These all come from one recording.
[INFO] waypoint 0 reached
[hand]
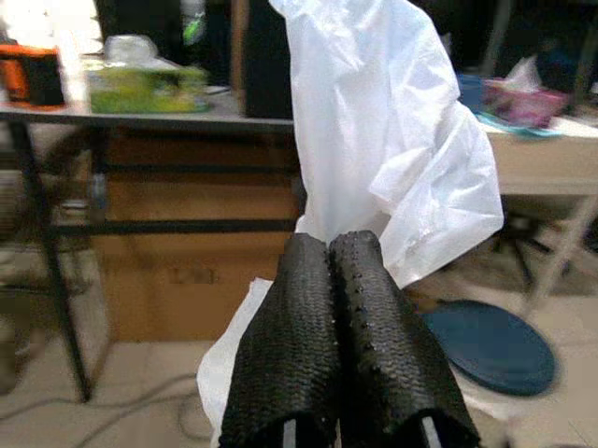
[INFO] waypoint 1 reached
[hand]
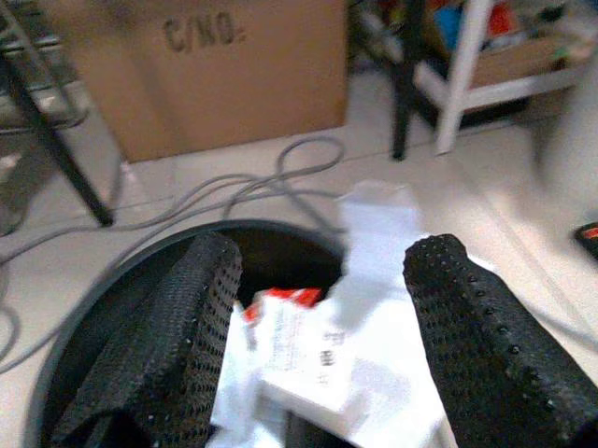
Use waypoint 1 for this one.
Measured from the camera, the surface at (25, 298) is 601 millimeters away.
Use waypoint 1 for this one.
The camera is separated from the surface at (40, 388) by 241 millimeters.
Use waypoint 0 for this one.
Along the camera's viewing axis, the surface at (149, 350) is 1025 millimeters out.
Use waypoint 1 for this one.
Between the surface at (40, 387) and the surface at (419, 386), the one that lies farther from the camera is the surface at (40, 387).
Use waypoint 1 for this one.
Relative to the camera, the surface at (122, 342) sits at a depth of 61 millimeters.
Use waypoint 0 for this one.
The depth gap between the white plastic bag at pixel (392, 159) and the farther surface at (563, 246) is 837 millimeters.
